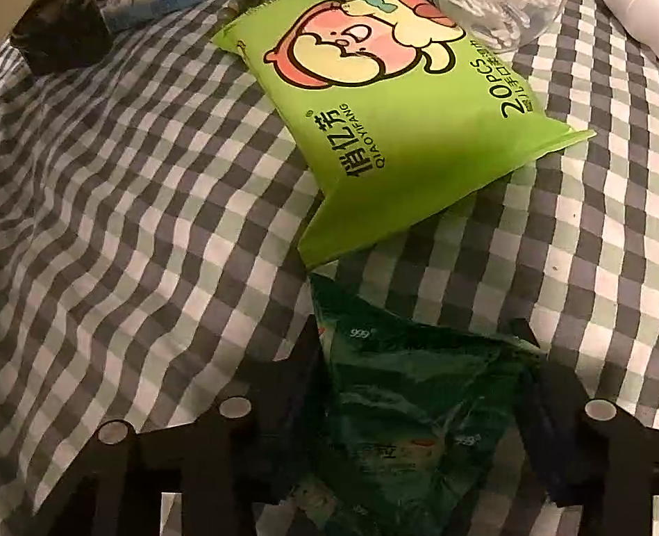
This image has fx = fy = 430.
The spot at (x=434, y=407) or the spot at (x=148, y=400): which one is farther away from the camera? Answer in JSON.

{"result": "spot at (x=148, y=400)"}

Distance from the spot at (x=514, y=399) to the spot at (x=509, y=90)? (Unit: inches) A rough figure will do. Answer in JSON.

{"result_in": 4}

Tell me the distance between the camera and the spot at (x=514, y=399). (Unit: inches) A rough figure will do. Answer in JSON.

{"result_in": 4}

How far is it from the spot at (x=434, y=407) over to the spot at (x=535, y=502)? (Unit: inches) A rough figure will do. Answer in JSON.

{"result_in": 2}

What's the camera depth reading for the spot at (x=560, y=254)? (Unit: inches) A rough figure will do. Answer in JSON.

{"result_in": 5}

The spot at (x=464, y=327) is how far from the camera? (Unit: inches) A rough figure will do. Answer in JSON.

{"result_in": 5}

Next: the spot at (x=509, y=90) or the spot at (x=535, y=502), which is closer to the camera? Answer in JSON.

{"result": "spot at (x=535, y=502)"}

